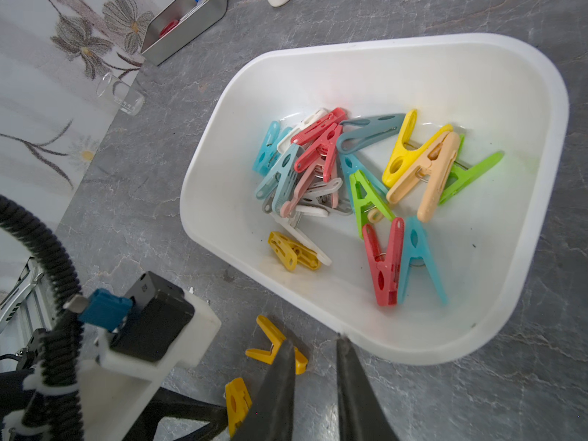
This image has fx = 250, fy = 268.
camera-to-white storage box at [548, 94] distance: 10.2 centimeters
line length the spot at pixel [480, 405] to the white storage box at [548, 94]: 15.4 centimeters
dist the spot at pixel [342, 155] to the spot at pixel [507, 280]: 14.1 centimeters
